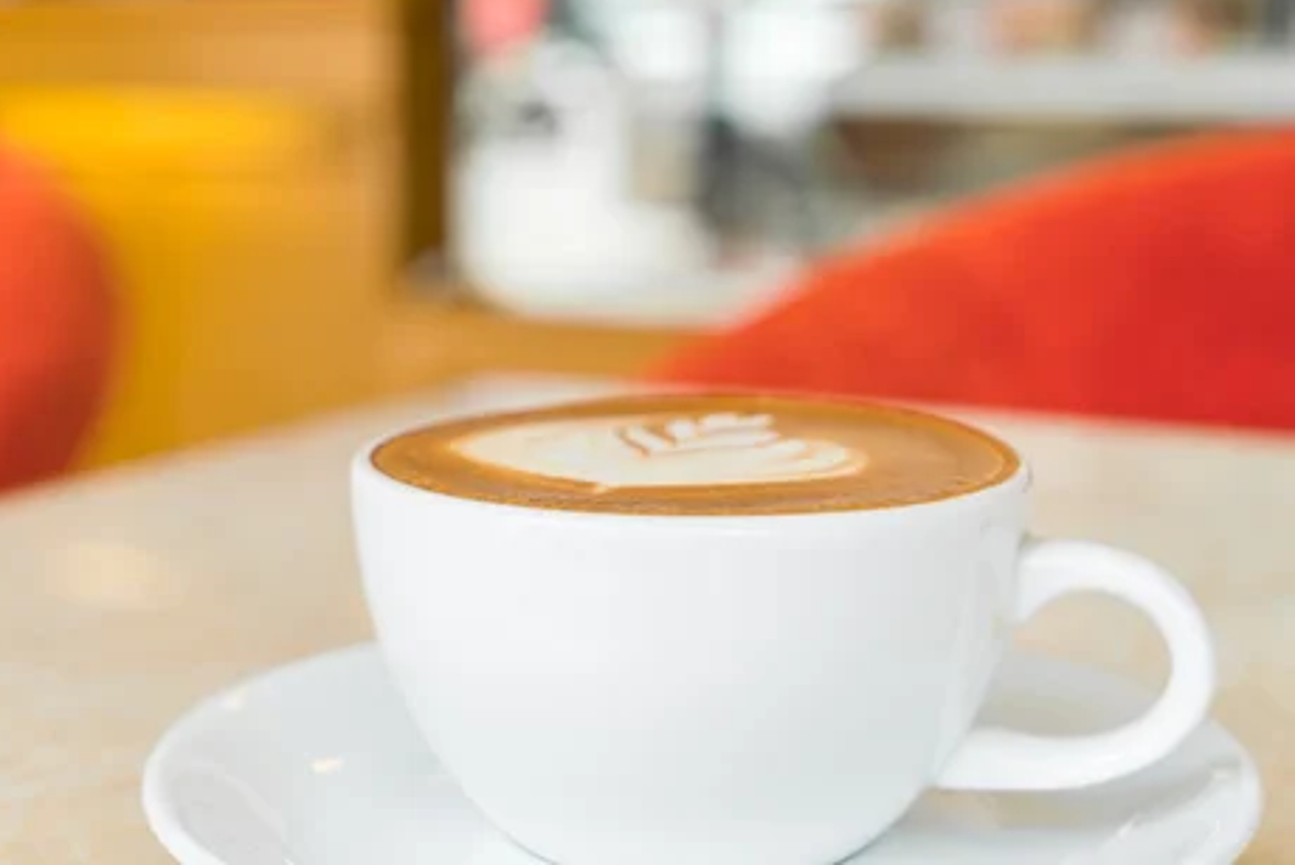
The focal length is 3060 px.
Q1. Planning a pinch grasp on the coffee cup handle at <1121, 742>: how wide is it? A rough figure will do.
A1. approx. 3 cm

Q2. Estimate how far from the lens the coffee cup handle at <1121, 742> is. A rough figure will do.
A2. approx. 43 cm

